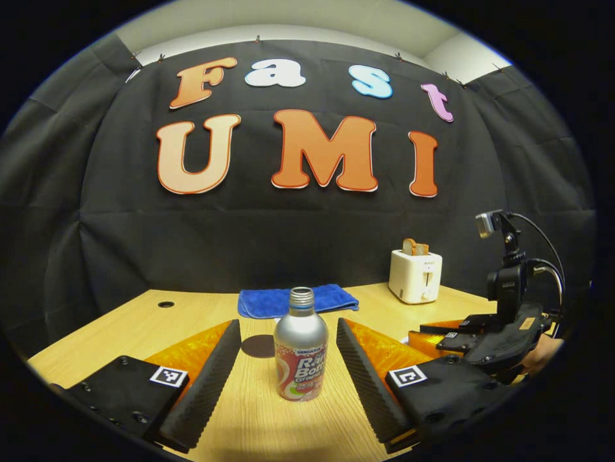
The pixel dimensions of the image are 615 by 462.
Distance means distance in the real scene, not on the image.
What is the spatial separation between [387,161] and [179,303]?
844 mm

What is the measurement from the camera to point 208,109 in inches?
20.76

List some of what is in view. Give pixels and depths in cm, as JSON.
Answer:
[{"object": "bottle", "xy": [301, 353], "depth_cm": 18.1}]

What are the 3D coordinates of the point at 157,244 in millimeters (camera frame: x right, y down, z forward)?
(-469, 48, 529)

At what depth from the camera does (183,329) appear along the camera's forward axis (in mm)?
340

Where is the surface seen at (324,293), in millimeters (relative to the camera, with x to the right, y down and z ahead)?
(50, 198, 556)

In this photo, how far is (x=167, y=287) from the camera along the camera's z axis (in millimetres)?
551

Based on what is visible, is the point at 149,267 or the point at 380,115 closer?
the point at 149,267

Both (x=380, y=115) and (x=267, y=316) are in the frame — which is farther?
(x=380, y=115)

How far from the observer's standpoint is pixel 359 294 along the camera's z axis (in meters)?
0.62

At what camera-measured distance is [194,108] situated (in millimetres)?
518

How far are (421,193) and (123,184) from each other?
3.439 ft

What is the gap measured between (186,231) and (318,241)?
0.41 m

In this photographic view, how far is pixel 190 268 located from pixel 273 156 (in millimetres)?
468

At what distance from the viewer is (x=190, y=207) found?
0.54 metres

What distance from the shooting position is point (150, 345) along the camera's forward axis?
0.25 meters

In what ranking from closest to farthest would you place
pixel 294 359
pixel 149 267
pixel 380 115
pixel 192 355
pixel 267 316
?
pixel 192 355 < pixel 294 359 < pixel 267 316 < pixel 149 267 < pixel 380 115

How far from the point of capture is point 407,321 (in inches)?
16.26
